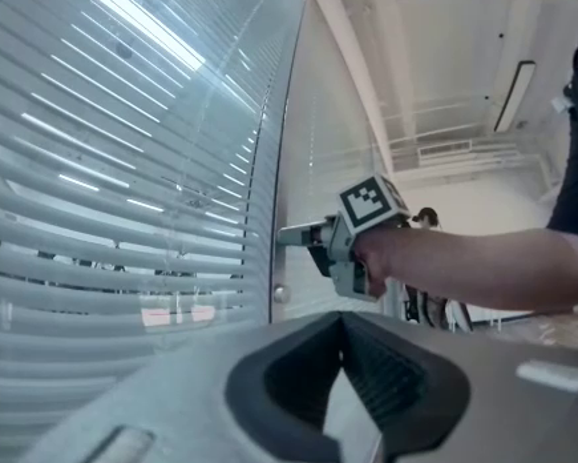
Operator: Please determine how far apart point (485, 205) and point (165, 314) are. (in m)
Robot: 4.059 meters.
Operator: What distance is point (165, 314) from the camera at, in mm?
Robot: 222 millimeters.
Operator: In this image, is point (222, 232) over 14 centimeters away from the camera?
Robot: Yes.
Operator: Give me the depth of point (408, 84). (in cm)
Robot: 193.1 centimeters.
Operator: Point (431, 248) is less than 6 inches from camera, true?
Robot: No.
